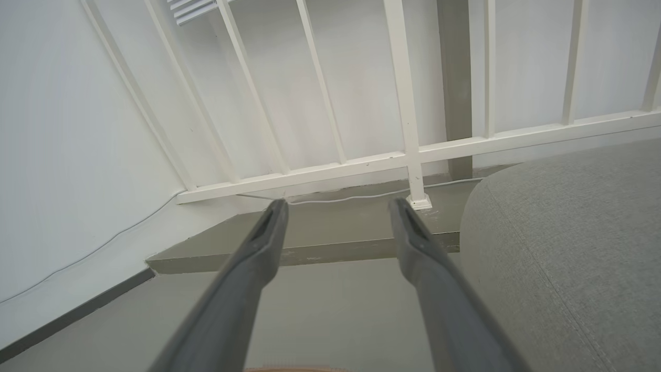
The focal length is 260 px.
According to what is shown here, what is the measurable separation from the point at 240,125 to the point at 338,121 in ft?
1.28

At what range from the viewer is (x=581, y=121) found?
1.997 ft

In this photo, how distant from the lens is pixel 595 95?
668mm

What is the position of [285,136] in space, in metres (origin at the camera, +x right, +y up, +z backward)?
(-0.175, 0.197, -1.021)

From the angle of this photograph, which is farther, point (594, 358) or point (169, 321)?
point (169, 321)

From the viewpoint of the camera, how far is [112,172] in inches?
31.99

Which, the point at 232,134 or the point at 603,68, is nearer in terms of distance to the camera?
the point at 603,68

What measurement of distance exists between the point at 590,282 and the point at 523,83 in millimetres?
742

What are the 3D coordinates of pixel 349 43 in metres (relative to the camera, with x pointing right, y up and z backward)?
(0.065, 0.465, -0.832)

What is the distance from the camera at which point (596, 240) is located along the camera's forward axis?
23.7 centimetres

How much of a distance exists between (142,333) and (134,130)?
24.65 inches

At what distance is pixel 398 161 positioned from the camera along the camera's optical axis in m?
0.73

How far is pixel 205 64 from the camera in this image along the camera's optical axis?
0.89 m

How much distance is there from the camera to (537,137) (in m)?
0.63

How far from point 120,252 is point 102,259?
0.186 feet

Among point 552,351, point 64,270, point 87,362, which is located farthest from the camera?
point 64,270

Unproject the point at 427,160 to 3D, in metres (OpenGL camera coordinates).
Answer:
(0.271, 0.071, -0.714)

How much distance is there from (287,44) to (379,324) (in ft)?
2.88

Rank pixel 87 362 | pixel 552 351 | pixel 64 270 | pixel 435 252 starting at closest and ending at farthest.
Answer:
pixel 435 252
pixel 552 351
pixel 87 362
pixel 64 270

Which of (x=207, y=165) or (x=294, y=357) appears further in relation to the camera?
(x=207, y=165)

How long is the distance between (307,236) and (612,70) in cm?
94.9

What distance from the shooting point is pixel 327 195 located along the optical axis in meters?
1.02

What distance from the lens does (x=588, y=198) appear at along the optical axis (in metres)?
0.28
